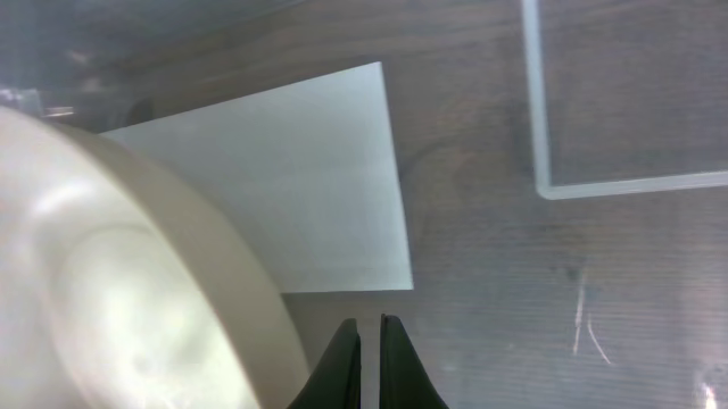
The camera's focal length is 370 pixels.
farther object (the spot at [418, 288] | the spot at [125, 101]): The spot at [125, 101].
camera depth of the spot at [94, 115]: 16.0 cm.
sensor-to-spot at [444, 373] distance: 12.5 cm.
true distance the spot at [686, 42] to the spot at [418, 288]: 9.8 cm.
